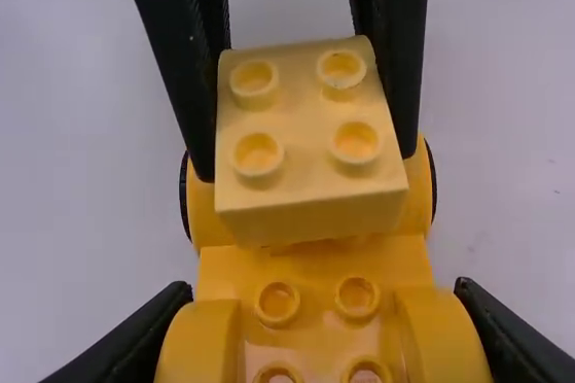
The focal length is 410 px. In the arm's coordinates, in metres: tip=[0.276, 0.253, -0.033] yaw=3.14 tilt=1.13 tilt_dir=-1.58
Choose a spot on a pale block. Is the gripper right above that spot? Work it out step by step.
Pale block: at (308, 135)
Going straight down, the gripper lands at: (321, 303)
Gap right in the image ≈ -0.003 m
Gap up in the image ≈ 0.017 m
Image right, in the arm's axes = (cos(yaw), sin(yaw)) = (cos(3.14), sin(3.14)) = (-1.000, 0.002)
Image up, in the arm's axes = (-sin(yaw), cos(yaw)) = (-0.002, -1.000)
Move = gap right · image right + gap up · image up = -0.003 · (-1.000, 0.002) + 0.017 · (-0.002, -1.000) = (0.003, -0.017) m
Target = tip + move = (0.276, 0.253) + (0.003, -0.017) = (0.279, 0.236) m
Distance to move = √(0.003² + (-0.017)²) = 0.017 m
Lined up (within 0.02 m)? 0.017 < 0.02, so yes
